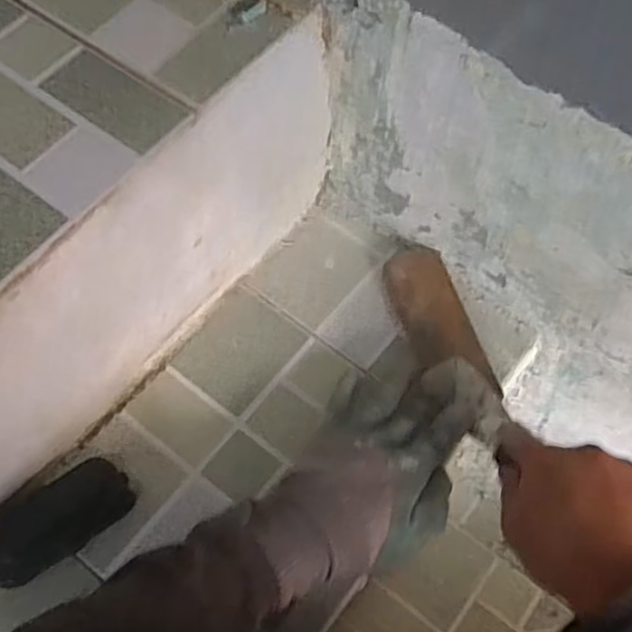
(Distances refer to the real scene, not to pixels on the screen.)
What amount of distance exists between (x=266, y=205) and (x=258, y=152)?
0.06 m

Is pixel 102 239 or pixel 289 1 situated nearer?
pixel 102 239

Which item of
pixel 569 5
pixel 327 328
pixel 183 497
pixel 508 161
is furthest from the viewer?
pixel 327 328

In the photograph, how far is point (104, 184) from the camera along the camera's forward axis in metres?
0.38

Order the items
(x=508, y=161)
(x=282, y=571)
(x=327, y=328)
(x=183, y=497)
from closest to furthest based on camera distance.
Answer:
(x=282, y=571) → (x=508, y=161) → (x=183, y=497) → (x=327, y=328)

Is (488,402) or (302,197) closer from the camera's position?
(488,402)

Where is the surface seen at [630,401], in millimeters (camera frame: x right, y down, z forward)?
(261, 73, 525)

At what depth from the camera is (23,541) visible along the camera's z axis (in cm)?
46.1

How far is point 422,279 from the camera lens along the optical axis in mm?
539

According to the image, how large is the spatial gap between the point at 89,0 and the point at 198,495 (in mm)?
359

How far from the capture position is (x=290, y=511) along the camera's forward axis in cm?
39.0

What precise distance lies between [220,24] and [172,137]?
0.09 meters

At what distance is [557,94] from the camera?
369 mm

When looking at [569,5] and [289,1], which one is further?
[289,1]

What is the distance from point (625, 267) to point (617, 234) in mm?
27

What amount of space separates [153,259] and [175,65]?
0.13m

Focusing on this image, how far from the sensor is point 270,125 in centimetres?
47.5

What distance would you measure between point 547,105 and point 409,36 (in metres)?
0.10

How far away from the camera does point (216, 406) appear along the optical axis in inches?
20.26

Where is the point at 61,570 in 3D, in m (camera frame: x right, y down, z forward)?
(-0.187, 0.188, 0.458)

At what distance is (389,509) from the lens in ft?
1.30

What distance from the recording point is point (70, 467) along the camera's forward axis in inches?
19.03

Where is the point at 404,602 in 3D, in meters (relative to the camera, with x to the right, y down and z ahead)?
(0.091, 0.294, 0.632)
